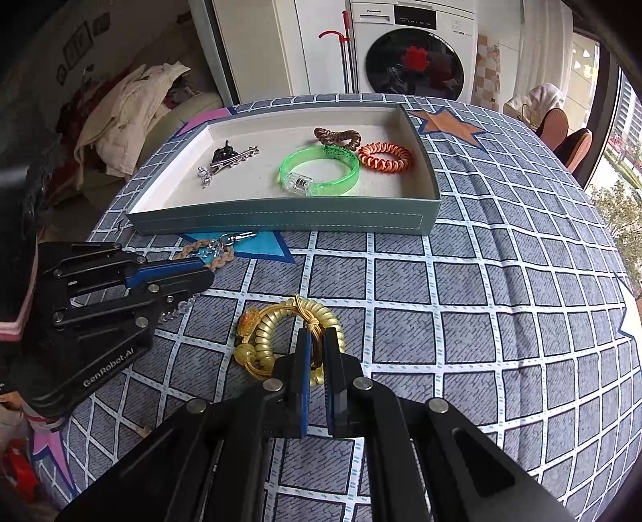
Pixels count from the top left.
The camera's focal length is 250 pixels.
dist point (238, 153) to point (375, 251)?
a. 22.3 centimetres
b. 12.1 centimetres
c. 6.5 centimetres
a. 22.3 centimetres
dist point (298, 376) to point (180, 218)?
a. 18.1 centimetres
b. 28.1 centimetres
a. 18.1 centimetres
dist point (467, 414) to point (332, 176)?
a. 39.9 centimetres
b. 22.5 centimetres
b. 22.5 centimetres
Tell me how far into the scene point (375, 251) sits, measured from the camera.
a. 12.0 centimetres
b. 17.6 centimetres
b. 17.6 centimetres
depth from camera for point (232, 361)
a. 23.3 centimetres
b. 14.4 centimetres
b. 14.4 centimetres
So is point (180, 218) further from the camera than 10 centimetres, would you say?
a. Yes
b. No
a. Yes
